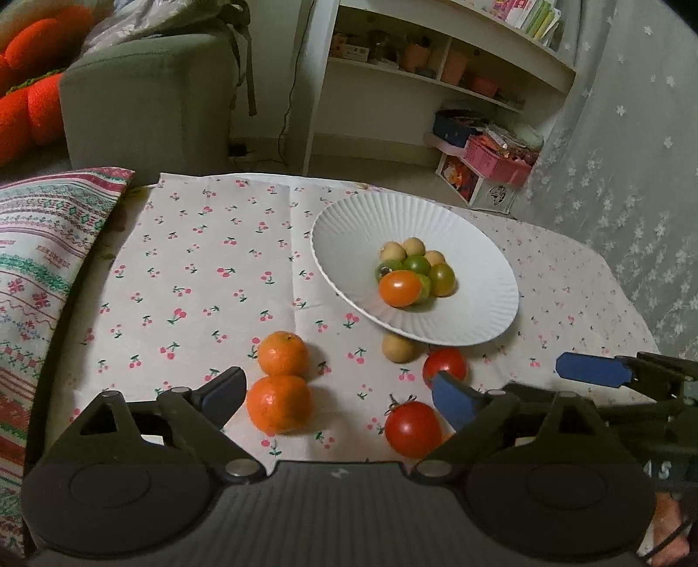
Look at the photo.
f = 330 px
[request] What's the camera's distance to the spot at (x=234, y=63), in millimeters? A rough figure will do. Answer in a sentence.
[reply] As far as I can tell, the spot at (x=234, y=63) is 608 millimeters from the camera.
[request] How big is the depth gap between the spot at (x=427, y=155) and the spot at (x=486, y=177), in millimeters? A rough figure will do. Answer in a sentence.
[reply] The spot at (x=427, y=155) sits deeper in the scene than the spot at (x=486, y=177), by 294 millimeters.
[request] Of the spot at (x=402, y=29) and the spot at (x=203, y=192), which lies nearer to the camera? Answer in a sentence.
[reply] Checking the spot at (x=402, y=29) against the spot at (x=203, y=192), the one with less depth is the spot at (x=203, y=192).
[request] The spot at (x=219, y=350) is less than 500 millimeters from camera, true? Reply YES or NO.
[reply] YES
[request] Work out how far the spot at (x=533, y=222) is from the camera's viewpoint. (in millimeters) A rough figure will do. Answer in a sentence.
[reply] The spot at (x=533, y=222) appears at a camera distance of 1067 millimeters.
